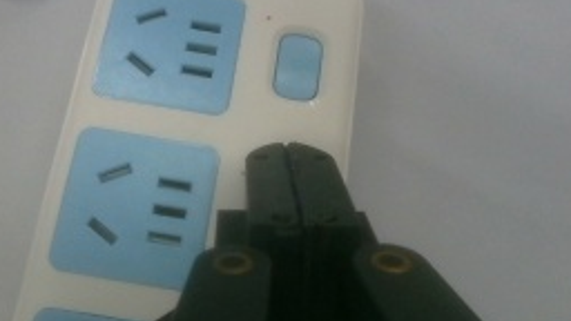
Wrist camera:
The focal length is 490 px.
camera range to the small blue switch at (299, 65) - 12.5 centimeters
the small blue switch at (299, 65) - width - 1.1 centimeters
